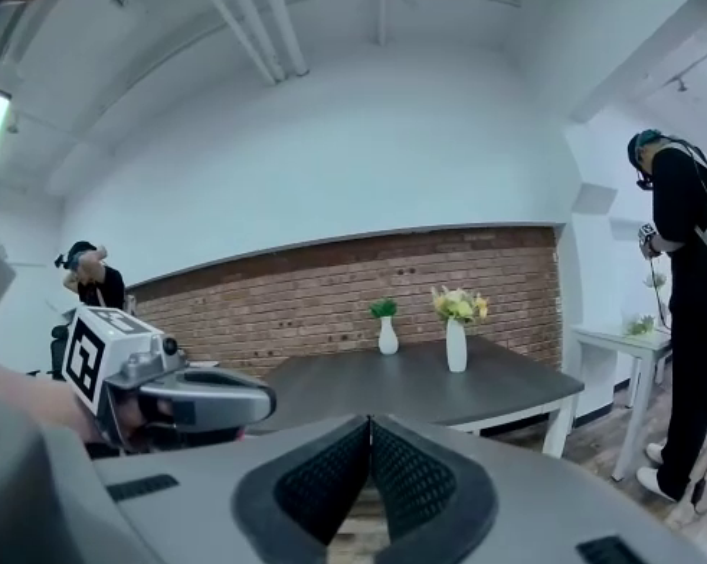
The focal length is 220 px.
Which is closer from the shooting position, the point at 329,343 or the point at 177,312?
the point at 329,343

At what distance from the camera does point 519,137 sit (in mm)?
1122

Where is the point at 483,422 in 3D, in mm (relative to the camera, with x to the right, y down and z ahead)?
(331, 355, 428)

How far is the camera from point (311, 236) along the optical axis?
1.23 meters

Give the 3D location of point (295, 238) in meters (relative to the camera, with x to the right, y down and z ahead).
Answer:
(-0.330, -0.254, 1.235)

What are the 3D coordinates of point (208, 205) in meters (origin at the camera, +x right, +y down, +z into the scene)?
(-0.986, -0.541, 1.326)

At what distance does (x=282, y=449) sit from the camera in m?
0.06

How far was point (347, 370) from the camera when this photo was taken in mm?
937

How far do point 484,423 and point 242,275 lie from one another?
60.02 inches

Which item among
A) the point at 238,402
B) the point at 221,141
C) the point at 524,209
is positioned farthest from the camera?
the point at 221,141

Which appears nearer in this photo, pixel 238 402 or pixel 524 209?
pixel 238 402

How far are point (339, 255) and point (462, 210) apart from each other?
2.545 ft

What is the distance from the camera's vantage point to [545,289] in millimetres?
1163

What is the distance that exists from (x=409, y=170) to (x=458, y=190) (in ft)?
1.00

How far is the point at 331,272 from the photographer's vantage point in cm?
133.7

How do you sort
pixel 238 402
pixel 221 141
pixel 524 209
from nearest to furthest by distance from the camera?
pixel 238 402 → pixel 524 209 → pixel 221 141

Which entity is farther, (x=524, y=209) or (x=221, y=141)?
(x=221, y=141)

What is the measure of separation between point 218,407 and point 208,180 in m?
1.72

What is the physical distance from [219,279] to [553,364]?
2471 millimetres

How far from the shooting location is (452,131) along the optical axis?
1.18 metres

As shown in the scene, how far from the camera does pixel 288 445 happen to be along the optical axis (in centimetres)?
6.4

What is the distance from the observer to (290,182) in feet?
4.14

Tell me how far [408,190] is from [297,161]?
694 mm
